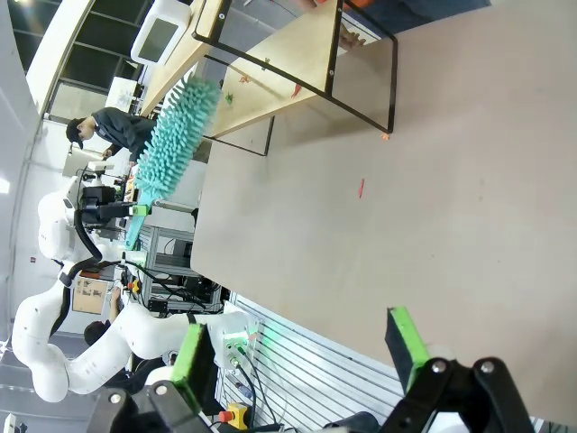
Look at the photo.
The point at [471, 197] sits 39.5 cm from the camera.
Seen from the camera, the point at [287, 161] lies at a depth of 76.1 cm.
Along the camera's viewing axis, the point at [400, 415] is 7.4 cm out.
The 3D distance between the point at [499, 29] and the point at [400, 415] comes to 54.8 cm.
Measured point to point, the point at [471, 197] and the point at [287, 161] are 46.0 cm apart.
